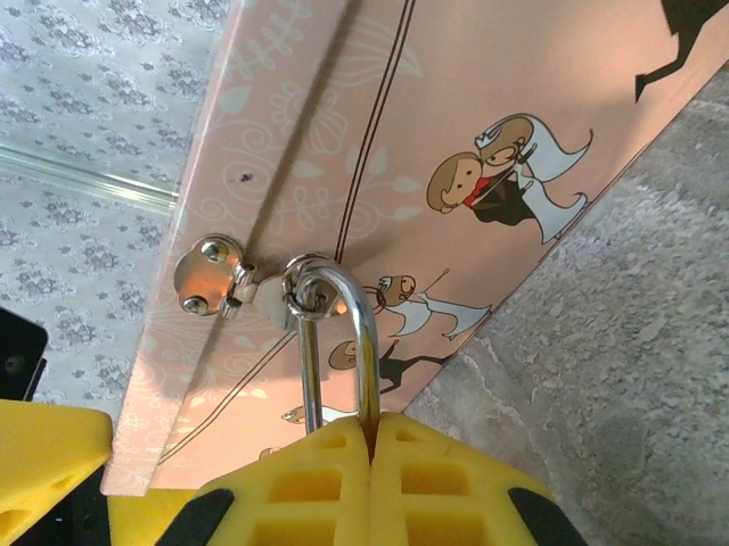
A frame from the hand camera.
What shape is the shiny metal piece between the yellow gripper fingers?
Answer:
A narrow upside-down U
Determine whether point 72,288 or the padlock seen at 368,341 is closer to the camera.
Answer:
the padlock seen at 368,341
Which is the far one, point 76,21 or point 359,482?
Answer:
point 76,21
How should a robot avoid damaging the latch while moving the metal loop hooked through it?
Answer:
Move the loop gently and free it from the latch before pulling it away.
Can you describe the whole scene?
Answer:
Yellow gripper fingers are close around a shiny metal loop that passes through a metal latch on a pink box. The box is decorated with cartoon brides and grooms and pale floral patterns. A mottled grey surface is on one side, and a pale floral-patterned surface is on the other.
How far does the camera sit from the hasp seen at 216,273?
Answer:
9 centimetres
